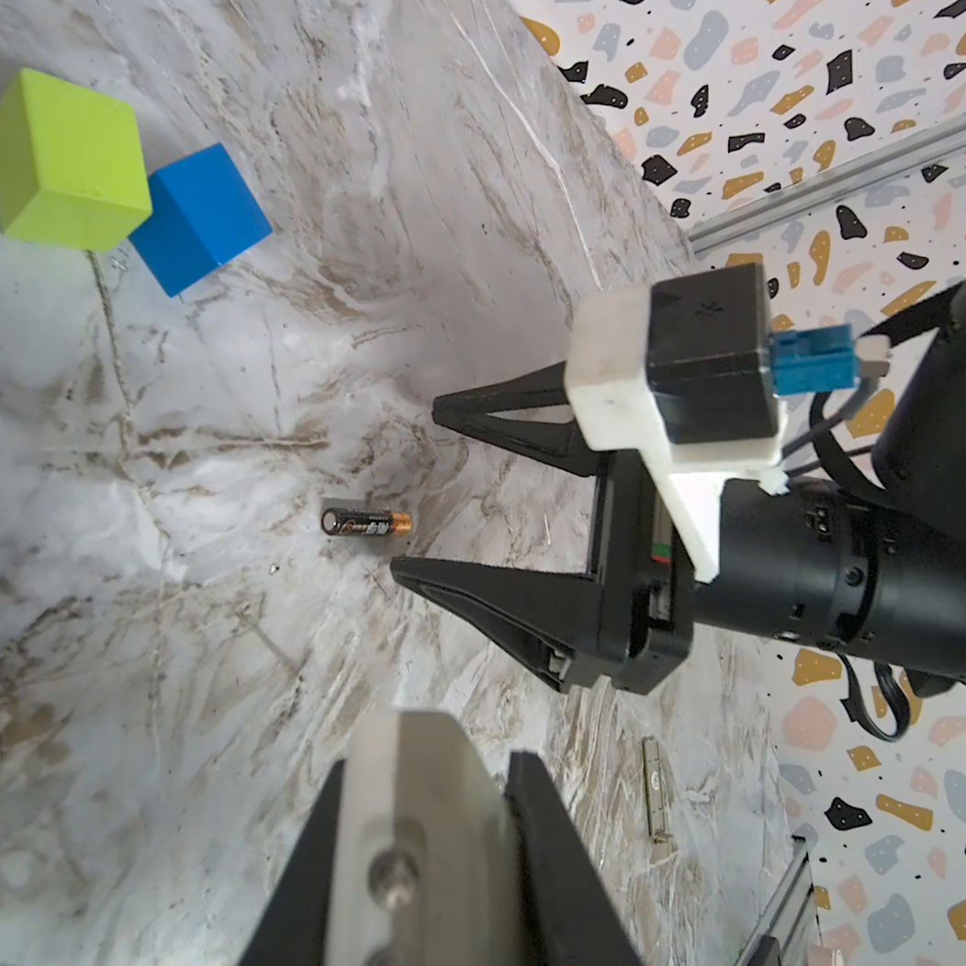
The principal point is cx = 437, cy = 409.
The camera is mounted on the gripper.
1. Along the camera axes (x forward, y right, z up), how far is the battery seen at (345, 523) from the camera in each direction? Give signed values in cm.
(24.3, -3.3, -3.0)
